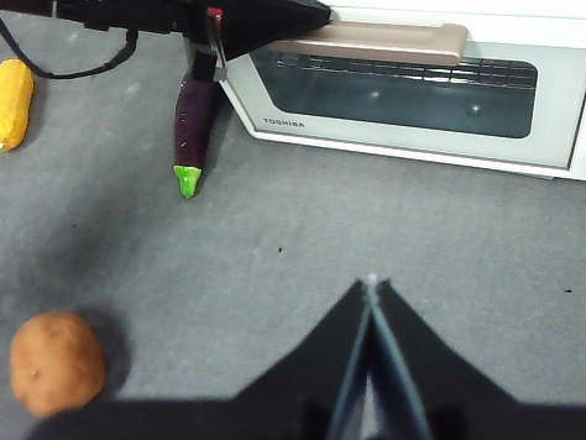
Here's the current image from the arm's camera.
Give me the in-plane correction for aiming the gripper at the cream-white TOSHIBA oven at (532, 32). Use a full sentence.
Lining up the fingers on the cream-white TOSHIBA oven means moving them 9.7 centimetres to the right and 3.5 centimetres up.
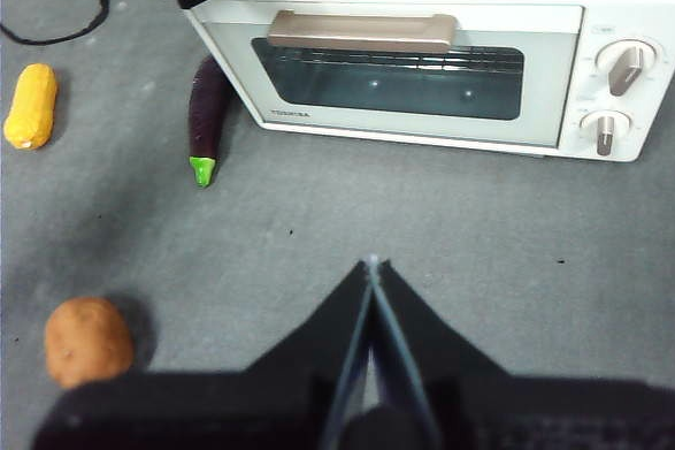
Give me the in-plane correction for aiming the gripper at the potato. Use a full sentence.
Lining up the fingers on the potato means moving them 23.5 centimetres to the left and 20.4 centimetres down.
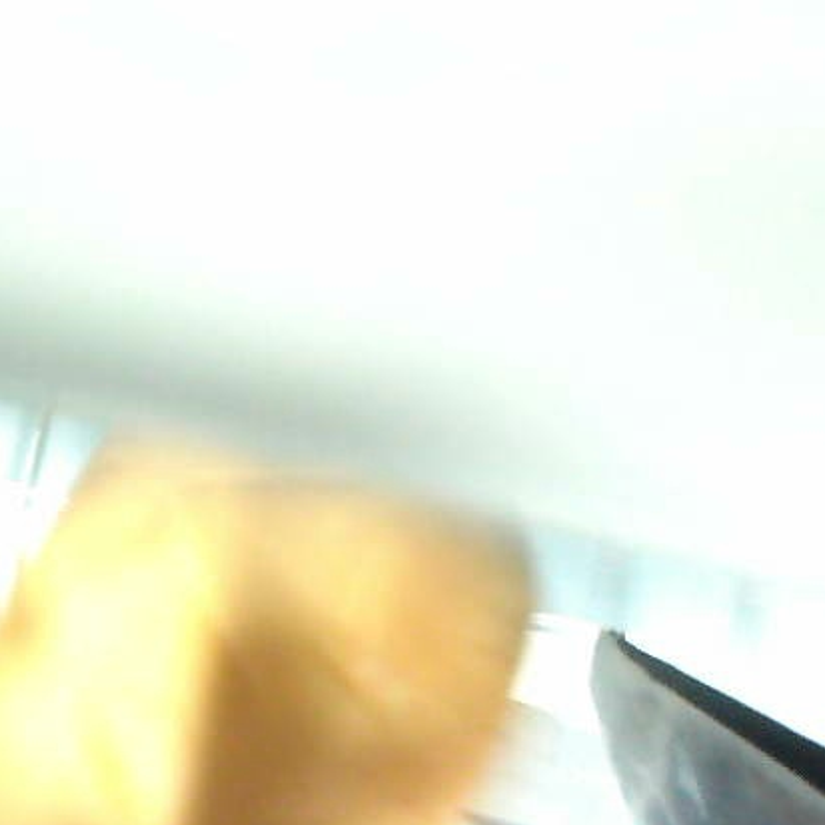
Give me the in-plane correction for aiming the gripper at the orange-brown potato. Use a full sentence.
Lining up the fingers on the orange-brown potato means moving them 0.8 centimetres to the left and 1.6 centimetres up.
